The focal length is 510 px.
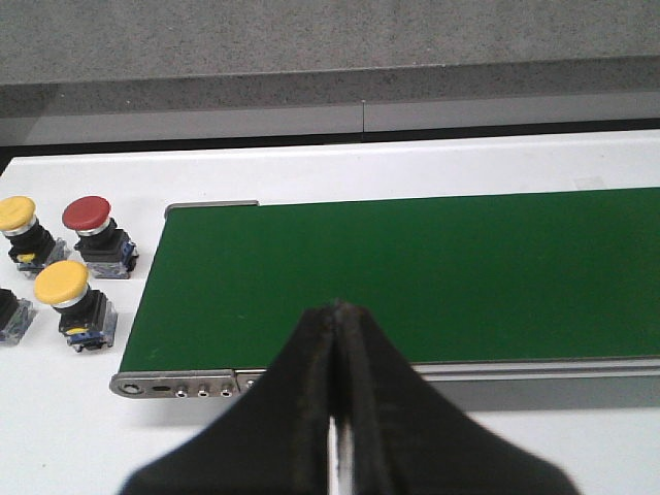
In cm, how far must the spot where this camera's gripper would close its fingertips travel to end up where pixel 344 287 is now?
24.8

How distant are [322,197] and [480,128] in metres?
0.203

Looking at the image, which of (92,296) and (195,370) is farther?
(92,296)

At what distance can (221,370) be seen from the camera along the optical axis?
1.056ft

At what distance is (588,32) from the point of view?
53.7cm

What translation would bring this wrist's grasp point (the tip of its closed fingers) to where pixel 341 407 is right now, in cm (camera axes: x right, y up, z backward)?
(0.3, -0.3, 1.6)

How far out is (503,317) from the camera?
339mm

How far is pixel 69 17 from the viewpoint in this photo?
62.6 cm

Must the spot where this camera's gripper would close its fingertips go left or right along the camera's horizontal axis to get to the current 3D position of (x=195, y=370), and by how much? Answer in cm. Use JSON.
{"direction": "left", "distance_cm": 8.6}

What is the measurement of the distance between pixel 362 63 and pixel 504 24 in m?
0.170

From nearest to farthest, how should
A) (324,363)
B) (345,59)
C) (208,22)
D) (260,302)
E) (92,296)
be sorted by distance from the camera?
(324,363) → (260,302) → (92,296) → (345,59) → (208,22)

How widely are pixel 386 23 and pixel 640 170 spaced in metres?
0.313

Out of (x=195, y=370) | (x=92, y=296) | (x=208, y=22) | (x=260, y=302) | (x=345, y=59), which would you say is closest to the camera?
(x=195, y=370)

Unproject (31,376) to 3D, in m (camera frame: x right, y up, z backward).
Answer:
(-0.234, -0.117, -0.400)

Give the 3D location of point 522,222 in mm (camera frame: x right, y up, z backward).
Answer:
(149, 3, -398)

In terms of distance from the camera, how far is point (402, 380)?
0.079 meters

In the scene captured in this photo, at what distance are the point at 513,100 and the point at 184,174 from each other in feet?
1.199

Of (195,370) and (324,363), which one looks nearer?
(324,363)

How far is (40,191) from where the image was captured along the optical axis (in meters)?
0.553

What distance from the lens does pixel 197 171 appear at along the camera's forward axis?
564 millimetres

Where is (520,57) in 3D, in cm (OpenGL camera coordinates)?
(18.8, 16.9, -51.1)

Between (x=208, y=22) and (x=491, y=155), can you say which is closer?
(x=491, y=155)

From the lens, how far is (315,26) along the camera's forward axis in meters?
0.580

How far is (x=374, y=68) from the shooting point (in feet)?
1.684

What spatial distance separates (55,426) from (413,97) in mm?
437

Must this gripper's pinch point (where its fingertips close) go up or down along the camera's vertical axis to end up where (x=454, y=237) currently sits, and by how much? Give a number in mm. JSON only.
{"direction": "up", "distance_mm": 24}

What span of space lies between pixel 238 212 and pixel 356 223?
0.323ft
